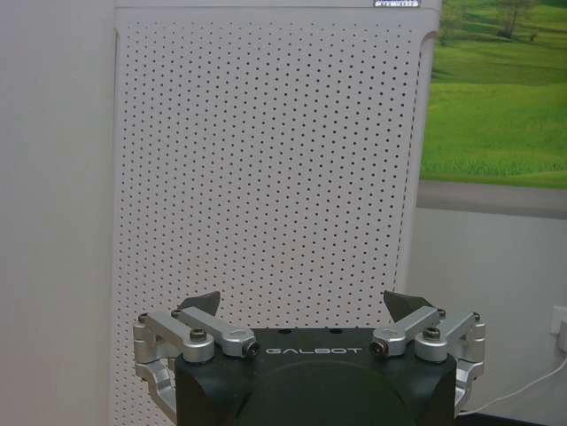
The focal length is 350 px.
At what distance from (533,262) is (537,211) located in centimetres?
15.0

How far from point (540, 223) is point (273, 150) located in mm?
886

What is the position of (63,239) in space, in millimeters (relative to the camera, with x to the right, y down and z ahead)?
(-460, 41, 720)

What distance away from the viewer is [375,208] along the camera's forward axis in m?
0.567

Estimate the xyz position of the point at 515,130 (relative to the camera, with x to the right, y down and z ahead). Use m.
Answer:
(0.665, -0.258, 0.998)

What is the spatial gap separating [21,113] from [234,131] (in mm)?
474

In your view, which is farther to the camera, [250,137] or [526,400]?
[526,400]

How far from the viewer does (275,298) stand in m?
0.607

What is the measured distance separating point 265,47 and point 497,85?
776 mm

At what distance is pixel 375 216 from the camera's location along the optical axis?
56.8 centimetres

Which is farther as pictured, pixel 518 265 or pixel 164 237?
pixel 518 265

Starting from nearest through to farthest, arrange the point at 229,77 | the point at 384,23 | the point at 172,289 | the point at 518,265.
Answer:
the point at 384,23, the point at 229,77, the point at 172,289, the point at 518,265

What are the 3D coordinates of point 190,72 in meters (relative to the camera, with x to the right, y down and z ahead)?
(-0.164, -0.253, 0.599)

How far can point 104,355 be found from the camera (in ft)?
2.386

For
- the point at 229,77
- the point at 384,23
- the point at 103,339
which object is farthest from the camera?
the point at 103,339

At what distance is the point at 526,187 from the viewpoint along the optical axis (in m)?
1.008

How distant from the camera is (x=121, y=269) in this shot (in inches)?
25.75

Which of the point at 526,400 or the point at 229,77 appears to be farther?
the point at 526,400

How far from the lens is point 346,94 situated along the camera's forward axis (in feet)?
1.832

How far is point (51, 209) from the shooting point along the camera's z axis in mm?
718

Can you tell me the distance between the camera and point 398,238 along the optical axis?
22.33 inches

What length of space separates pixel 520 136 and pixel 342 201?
752mm

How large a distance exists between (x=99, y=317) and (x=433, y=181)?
953 millimetres
